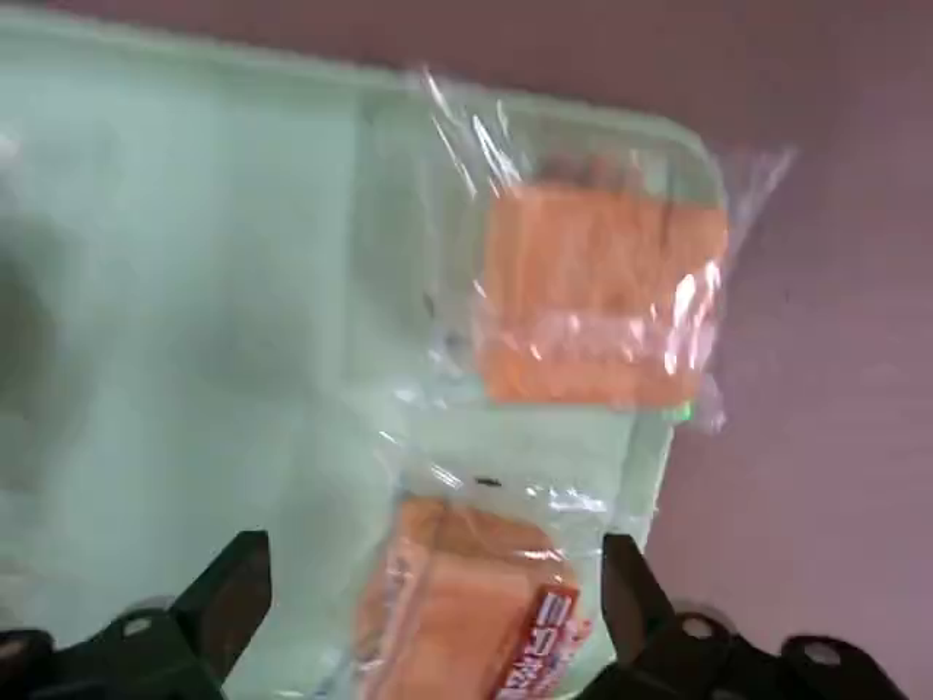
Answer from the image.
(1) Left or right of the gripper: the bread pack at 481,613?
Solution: right
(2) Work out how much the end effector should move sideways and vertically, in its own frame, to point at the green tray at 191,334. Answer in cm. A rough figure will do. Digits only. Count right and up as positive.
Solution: (-10, 5)
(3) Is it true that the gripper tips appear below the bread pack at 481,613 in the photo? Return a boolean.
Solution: False
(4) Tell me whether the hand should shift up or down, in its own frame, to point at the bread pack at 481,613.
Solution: down
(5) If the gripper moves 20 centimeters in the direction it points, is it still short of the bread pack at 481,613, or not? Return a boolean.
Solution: False
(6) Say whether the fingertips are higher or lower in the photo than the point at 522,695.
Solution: Higher
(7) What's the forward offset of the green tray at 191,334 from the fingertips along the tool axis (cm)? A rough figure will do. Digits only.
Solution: 6
